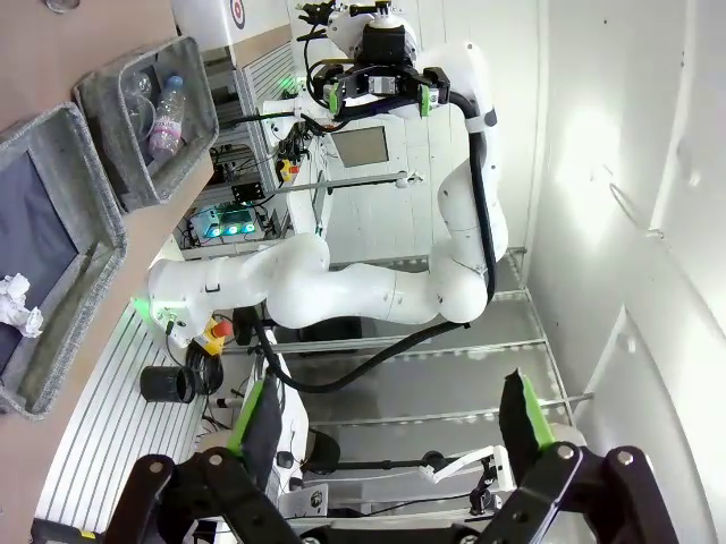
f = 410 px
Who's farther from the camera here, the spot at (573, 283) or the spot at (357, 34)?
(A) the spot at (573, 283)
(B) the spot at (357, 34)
(A) the spot at (573, 283)

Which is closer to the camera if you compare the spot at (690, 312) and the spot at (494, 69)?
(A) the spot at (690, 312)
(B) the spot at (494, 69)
(A) the spot at (690, 312)

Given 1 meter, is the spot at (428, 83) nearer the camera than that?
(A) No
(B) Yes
(B) Yes

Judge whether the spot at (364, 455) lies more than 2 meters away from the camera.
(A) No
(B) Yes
(B) Yes

